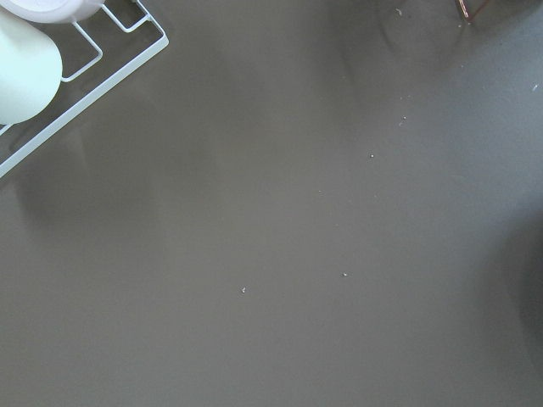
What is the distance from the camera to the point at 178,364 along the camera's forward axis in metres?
0.35

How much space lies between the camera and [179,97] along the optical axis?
0.37 m

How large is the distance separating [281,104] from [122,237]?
0.19 m

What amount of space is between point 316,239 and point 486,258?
158 millimetres

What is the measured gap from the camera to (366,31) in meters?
0.38

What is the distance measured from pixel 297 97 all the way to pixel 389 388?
279mm

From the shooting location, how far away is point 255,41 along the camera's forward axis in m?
0.38

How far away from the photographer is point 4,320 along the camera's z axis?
0.35m

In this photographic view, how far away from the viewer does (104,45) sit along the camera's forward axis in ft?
1.23

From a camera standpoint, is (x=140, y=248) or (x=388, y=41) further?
(x=388, y=41)

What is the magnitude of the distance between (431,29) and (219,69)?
210 millimetres

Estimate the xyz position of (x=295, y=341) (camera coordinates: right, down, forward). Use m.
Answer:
(0.021, 0.121, 0.354)

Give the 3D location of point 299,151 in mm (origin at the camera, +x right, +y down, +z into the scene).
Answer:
(25, -51, 370)

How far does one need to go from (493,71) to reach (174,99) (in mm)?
308

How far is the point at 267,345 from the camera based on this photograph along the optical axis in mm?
353

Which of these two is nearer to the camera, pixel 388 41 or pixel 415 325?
pixel 415 325

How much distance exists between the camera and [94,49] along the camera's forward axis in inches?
14.65

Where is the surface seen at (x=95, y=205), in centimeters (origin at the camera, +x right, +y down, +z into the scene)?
(-16.1, 0.0, 36.1)

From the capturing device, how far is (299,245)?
36.2 cm

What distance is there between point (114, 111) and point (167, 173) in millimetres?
77
